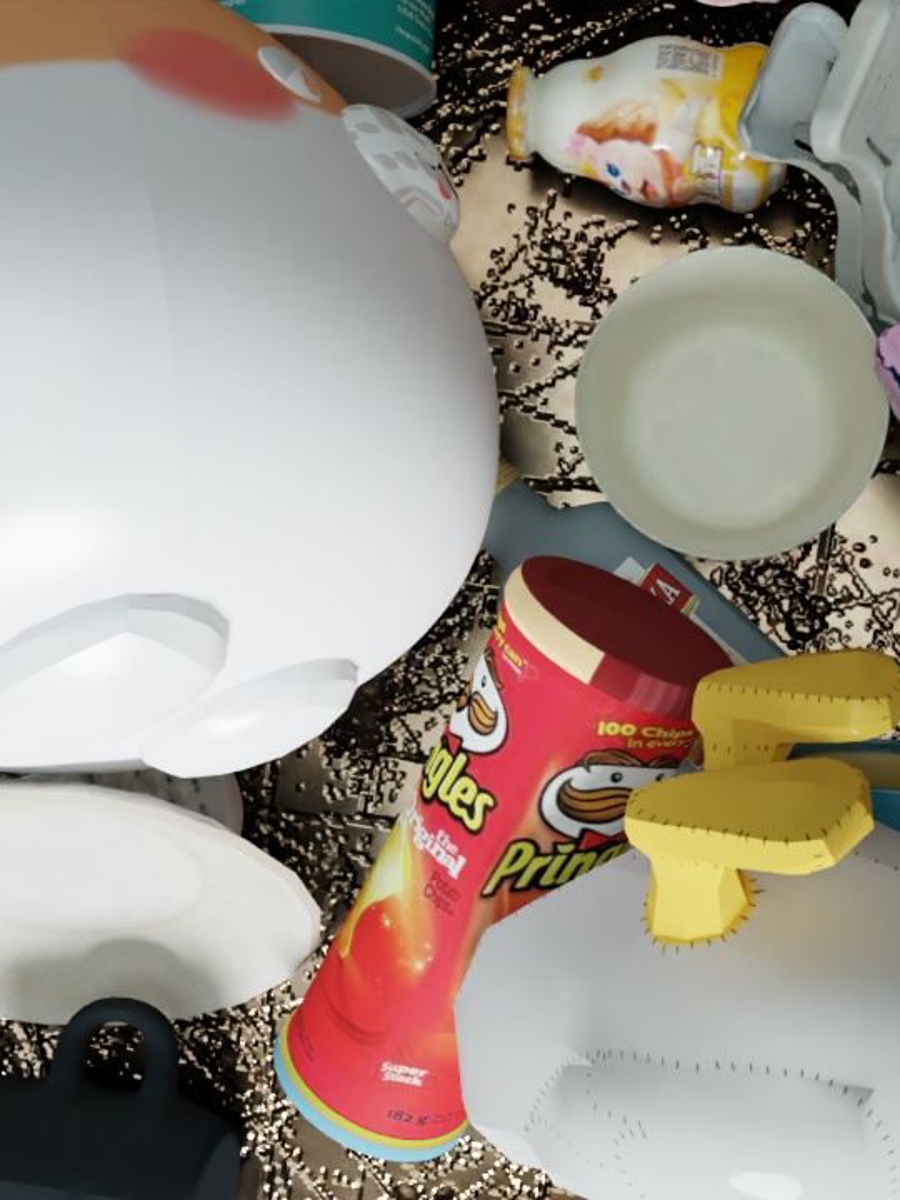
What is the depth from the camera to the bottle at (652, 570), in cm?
59.8
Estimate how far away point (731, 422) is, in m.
0.556
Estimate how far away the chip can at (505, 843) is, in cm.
55.3
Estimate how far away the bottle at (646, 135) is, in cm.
59.1
